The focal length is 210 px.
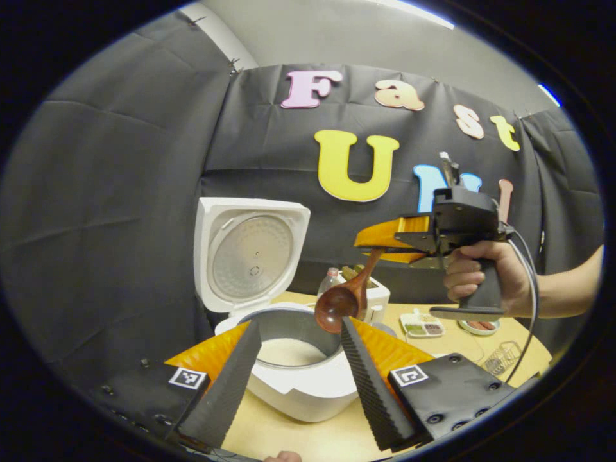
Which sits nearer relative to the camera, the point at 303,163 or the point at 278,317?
the point at 278,317

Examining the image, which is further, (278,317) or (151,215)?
(151,215)

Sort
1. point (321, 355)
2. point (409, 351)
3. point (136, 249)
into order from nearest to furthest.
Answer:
1. point (409, 351)
2. point (321, 355)
3. point (136, 249)

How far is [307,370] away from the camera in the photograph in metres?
0.27

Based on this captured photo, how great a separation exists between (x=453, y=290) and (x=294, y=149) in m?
0.81

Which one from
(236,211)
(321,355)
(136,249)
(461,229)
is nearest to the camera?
(461,229)

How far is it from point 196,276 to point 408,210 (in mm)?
807

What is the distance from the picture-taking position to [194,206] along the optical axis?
0.79m

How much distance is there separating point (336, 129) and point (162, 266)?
962 millimetres

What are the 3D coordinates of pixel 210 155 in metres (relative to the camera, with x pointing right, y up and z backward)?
(-0.453, 0.405, -0.821)

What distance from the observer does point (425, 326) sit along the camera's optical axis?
0.59 metres

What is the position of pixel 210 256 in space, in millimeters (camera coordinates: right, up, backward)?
(-157, -47, -302)

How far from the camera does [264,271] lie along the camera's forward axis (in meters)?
0.43

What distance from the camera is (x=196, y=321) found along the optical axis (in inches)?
31.55

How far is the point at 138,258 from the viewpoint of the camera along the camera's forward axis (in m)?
0.53

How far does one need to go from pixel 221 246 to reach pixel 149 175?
0.54 meters

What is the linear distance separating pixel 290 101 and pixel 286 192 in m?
0.53

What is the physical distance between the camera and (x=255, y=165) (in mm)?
820

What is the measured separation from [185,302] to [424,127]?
1429mm

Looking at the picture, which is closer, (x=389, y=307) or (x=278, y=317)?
(x=278, y=317)

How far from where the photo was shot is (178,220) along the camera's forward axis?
0.71 metres

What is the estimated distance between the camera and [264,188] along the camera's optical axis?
827mm

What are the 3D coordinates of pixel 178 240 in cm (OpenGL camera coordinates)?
(-53.1, -4.4, -71.6)
